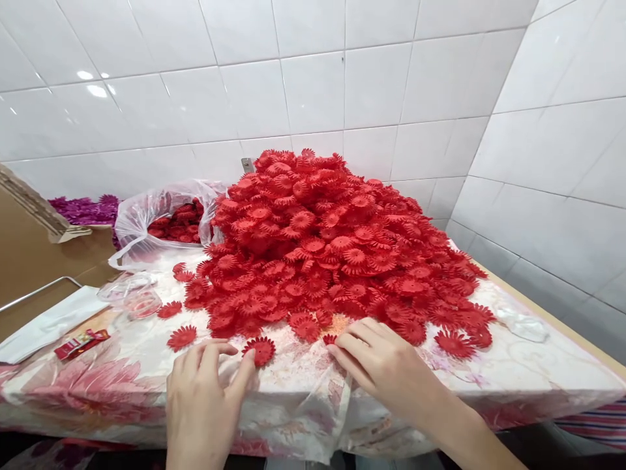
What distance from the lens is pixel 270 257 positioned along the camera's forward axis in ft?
1.42

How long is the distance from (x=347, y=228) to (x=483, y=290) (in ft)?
0.83

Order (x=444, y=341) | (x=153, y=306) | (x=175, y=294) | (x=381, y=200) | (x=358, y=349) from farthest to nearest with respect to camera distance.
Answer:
(x=381, y=200) → (x=175, y=294) → (x=153, y=306) → (x=444, y=341) → (x=358, y=349)

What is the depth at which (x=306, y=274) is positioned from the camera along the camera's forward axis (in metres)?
0.35

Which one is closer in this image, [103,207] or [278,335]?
[278,335]

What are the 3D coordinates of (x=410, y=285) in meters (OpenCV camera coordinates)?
(0.142, 0.097, 0.311)

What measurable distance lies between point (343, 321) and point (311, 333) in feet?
0.17

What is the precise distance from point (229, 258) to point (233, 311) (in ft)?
0.44

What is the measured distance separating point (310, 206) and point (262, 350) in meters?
0.31

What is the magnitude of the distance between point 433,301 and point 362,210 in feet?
0.72

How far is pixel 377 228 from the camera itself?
1.245ft

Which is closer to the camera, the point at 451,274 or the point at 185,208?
the point at 451,274

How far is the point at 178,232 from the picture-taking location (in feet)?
1.82

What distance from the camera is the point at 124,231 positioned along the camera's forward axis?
44.0 cm

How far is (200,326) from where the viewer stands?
0.31 meters

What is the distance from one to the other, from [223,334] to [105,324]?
21.9cm

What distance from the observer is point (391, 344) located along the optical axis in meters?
0.20

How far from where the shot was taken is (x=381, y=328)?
0.744ft

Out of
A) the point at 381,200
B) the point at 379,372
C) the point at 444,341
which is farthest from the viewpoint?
the point at 381,200

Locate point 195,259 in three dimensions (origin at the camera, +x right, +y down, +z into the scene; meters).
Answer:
(-0.297, 0.081, 0.504)

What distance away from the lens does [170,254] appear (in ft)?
1.71

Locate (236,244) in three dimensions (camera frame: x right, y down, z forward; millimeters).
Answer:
(-164, 27, 432)
